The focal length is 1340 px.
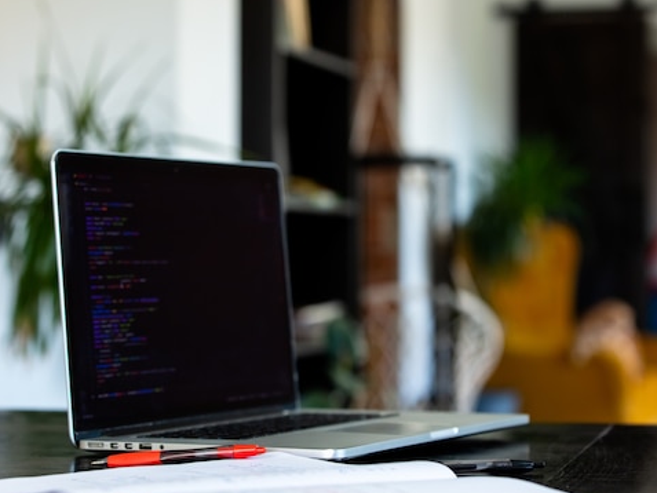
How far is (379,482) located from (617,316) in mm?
4961

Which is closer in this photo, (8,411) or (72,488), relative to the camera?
(72,488)

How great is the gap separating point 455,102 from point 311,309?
3.29 meters

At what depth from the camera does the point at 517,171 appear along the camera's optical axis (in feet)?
21.7

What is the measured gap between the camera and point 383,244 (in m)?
5.56

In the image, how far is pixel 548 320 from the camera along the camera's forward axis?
6.37 m

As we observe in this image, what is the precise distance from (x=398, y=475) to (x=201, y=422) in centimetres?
40

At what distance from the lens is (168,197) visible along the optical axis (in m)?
1.26

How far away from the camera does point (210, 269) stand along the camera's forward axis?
129cm

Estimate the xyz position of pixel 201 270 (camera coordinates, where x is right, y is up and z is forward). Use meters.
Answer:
(-0.12, -0.02, 1.28)

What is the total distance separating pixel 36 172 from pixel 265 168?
128cm

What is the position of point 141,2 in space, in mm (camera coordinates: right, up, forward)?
(-427, 558, 3059)

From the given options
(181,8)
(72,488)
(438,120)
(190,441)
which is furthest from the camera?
(438,120)

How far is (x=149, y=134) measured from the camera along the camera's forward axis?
299 centimetres

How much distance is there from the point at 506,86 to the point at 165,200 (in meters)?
6.54

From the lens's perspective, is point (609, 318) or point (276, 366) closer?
point (276, 366)

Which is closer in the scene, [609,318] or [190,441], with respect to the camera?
[190,441]

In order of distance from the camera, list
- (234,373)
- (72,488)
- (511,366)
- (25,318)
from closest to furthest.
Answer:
1. (72,488)
2. (234,373)
3. (25,318)
4. (511,366)

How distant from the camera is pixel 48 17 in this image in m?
3.09

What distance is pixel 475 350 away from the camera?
5.11 meters

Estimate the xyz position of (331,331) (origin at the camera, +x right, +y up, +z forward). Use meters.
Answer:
(0.01, -0.22, 3.55)

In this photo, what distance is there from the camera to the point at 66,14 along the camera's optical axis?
3.08m

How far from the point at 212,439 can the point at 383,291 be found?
4391 millimetres
